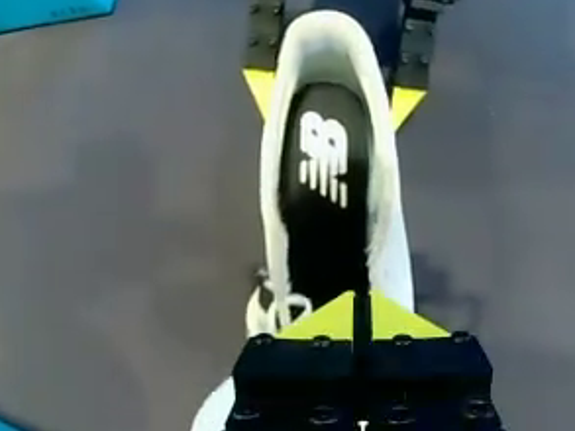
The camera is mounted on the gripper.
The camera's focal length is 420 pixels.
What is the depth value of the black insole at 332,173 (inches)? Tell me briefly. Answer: Approximately 9.9 inches.
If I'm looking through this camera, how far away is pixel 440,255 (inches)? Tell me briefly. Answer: Depth: 11.0 inches.
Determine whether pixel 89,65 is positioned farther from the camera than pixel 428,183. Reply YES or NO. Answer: YES
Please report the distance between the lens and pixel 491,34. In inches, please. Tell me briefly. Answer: I'd estimate 11.3 inches.
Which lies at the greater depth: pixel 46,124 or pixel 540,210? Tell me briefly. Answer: I think pixel 46,124.
